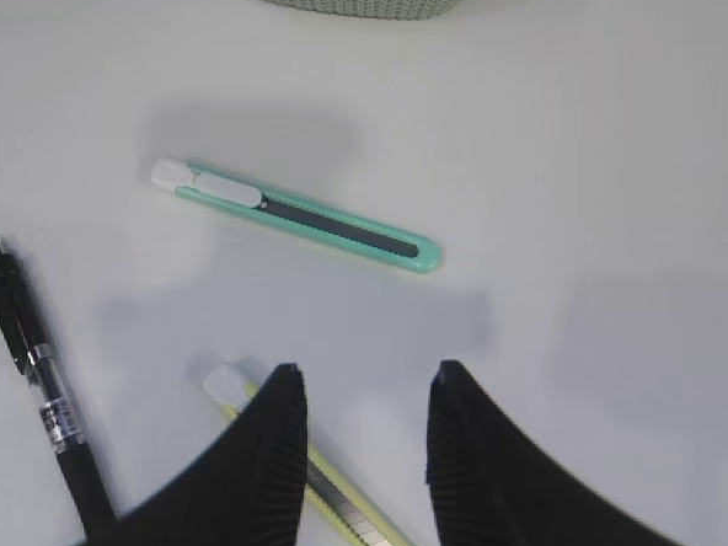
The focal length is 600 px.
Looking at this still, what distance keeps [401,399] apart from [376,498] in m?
0.039

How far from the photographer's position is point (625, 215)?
269 mm

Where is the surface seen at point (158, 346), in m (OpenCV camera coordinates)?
(-0.085, 0.030, 0.252)

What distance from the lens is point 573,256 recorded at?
0.264 metres

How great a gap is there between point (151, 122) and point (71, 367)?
11.3cm

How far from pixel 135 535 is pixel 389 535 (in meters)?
0.182

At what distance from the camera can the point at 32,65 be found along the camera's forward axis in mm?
283

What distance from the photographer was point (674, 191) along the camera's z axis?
0.893 ft

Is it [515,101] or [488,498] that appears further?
[515,101]

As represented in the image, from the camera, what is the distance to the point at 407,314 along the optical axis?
25.7 cm

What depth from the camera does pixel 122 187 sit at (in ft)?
0.882

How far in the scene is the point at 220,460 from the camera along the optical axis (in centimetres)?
8.3

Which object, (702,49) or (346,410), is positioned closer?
(346,410)

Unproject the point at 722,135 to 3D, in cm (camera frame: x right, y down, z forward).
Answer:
(16.7, -6.4, 27.9)

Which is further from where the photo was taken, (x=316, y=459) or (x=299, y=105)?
(x=299, y=105)

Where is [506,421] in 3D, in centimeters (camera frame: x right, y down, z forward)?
(2.2, 2.3, 9.4)

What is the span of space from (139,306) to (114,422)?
0.047 metres

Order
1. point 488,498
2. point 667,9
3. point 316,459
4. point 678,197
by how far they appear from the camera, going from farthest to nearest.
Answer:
point 667,9
point 678,197
point 316,459
point 488,498

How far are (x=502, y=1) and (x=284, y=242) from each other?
0.531 feet

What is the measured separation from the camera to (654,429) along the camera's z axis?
247 mm

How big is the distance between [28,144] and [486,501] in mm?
272

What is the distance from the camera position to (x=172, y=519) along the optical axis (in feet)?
0.228

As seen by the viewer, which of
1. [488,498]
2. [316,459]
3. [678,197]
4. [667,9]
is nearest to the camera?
[488,498]
